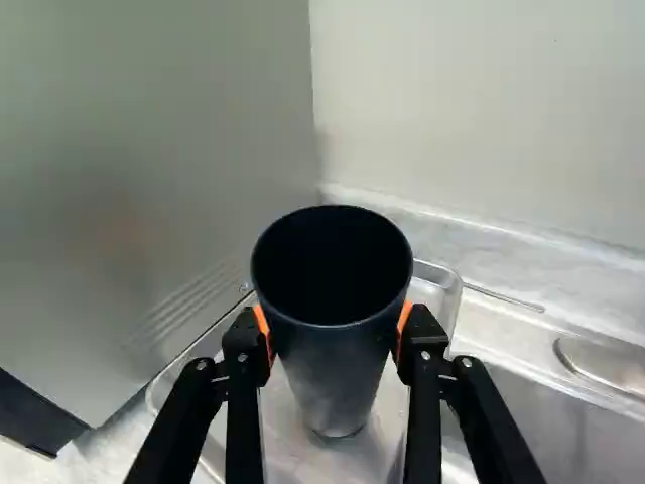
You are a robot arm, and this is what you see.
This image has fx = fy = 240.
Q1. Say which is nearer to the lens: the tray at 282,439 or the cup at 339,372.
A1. the cup

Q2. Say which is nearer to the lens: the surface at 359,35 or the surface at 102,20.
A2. the surface at 102,20

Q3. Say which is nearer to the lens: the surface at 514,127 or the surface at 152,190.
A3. the surface at 152,190

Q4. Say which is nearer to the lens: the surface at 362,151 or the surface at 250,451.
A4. the surface at 250,451

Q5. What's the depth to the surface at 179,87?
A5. ~0.172 meters

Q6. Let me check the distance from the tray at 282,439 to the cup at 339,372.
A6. ~0.140 meters

